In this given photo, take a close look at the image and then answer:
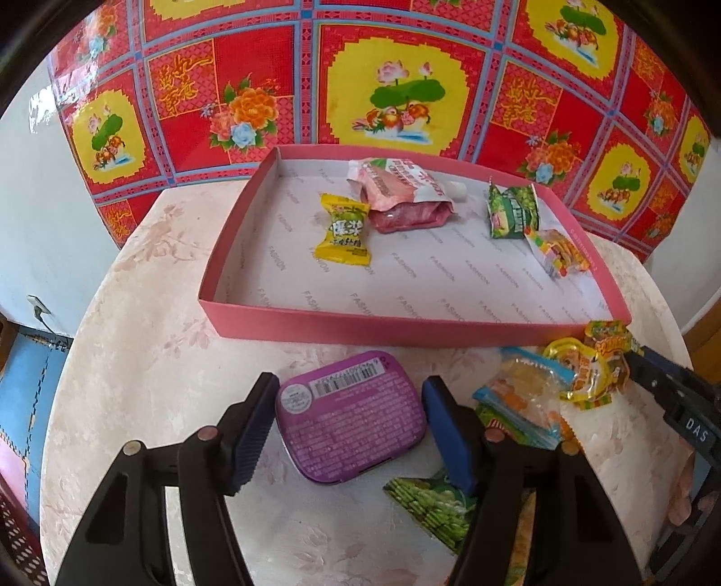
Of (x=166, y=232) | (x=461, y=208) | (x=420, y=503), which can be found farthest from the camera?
(x=461, y=208)

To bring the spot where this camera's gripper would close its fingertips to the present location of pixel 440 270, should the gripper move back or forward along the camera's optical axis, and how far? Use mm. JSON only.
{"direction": "forward", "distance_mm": 41}

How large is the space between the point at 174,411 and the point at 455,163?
282 mm

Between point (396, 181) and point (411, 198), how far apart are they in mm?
26

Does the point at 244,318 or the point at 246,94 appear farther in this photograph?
the point at 246,94

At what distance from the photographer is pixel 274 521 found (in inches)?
3.41

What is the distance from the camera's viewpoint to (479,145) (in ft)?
0.657

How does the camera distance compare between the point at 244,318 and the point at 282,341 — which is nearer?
the point at 244,318

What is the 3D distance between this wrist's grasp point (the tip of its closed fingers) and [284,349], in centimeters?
3.5

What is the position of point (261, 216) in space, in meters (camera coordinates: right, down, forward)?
(-0.065, -0.067, 0.188)

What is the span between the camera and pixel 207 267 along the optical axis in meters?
0.119

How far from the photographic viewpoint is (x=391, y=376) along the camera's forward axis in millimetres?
110

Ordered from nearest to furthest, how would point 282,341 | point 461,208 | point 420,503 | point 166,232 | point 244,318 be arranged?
point 420,503 < point 244,318 < point 282,341 < point 166,232 < point 461,208

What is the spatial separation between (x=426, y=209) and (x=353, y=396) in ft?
0.451

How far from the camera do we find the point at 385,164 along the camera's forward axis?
0.192 m

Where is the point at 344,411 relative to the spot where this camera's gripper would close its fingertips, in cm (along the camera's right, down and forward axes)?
(-0.1, 0.6, -2.9)

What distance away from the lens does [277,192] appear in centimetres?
21.1

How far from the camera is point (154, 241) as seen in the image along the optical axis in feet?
0.575

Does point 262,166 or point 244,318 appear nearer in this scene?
point 244,318

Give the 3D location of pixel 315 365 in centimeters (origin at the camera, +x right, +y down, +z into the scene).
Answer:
(-1.6, 2.8, 13.1)

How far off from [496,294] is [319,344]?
0.392 ft

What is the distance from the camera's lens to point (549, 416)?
94 mm

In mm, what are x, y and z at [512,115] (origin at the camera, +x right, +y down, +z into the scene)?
(145, -170, 168)

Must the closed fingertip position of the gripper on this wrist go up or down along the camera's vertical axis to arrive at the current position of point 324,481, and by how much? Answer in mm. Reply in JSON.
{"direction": "down", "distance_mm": 30}

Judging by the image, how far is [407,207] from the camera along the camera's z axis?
0.571 ft

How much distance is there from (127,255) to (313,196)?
0.530ft

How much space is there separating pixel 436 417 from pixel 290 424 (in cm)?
5.6
